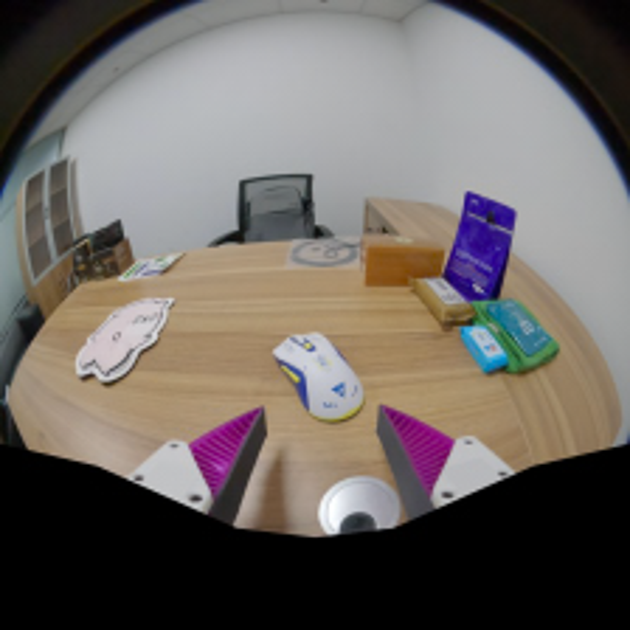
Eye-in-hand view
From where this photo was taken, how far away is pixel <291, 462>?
Around 18.9 centimetres.
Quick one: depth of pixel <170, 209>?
Around 154.6 centimetres.
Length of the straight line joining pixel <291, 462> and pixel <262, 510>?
Around 5.4 centimetres.
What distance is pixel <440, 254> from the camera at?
Around 39.6 centimetres.
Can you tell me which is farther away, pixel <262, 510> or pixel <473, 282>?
Pixel <473, 282>.
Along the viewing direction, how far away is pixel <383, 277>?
Around 42.3 centimetres.
